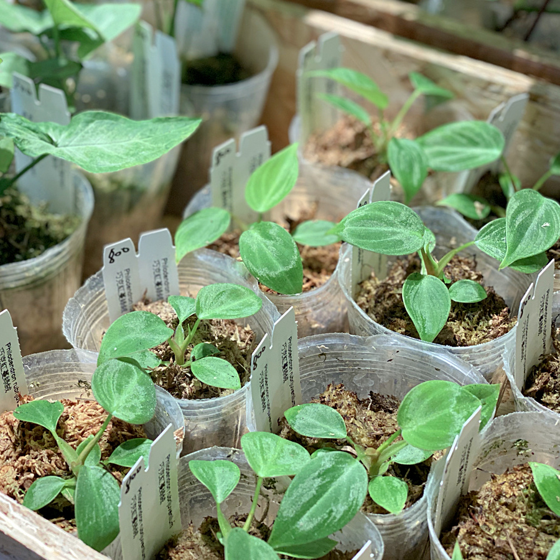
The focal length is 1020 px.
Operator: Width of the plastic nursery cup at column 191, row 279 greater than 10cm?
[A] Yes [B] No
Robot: B
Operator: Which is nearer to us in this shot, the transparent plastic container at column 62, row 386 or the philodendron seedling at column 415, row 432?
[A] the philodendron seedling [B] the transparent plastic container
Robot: A
